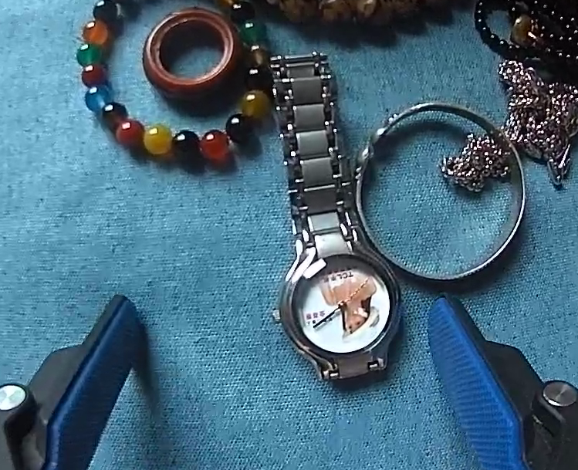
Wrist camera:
Looking at this photo, is pixel (500, 322) or pixel (119, 386) farther from where the picture was taken?
Comparing pixel (500, 322) with pixel (119, 386), the object at greater depth is pixel (500, 322).

Give me the depth of pixel (235, 444). Roughly is fine.
The photo places pixel (235, 444) at a depth of 116 mm.

Between pixel (233, 153) and pixel (500, 322), how far is it? Roughly is fine.
The vector from pixel (500, 322) to pixel (233, 153) has a length of 89 mm.

How far off is pixel (430, 379) from whoever took this picture? Roughly is fine.
Pixel (430, 379) sits 121 mm from the camera.

